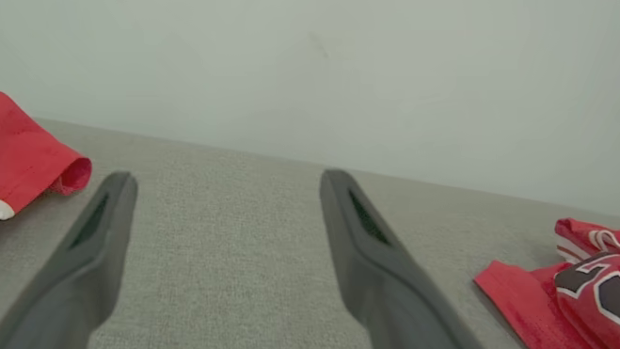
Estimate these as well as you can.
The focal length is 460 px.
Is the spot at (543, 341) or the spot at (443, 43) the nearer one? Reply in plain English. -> It looks like the spot at (543, 341) is nearer.
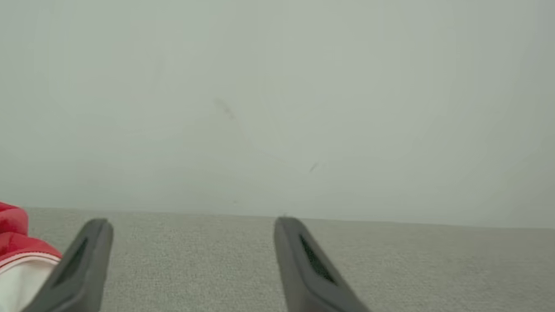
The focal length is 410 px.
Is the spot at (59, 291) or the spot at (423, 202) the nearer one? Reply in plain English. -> It looks like the spot at (59, 291) is nearer.
